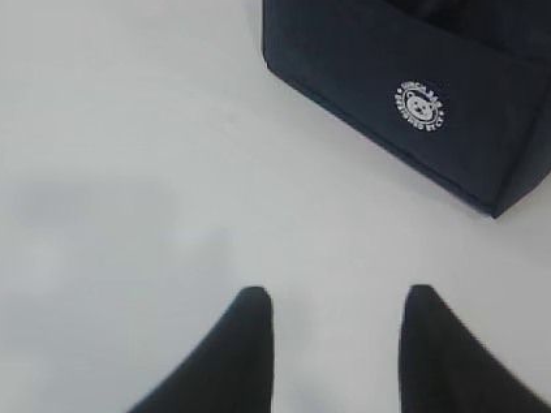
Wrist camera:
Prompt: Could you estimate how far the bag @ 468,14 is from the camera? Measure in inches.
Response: 12.2 inches.

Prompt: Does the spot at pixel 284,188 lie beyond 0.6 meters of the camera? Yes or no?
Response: No.

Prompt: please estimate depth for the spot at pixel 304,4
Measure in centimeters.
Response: 39.2 centimeters.

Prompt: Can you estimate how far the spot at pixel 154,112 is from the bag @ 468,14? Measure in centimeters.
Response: 24.2 centimeters.

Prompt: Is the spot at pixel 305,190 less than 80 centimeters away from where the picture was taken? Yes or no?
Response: Yes.

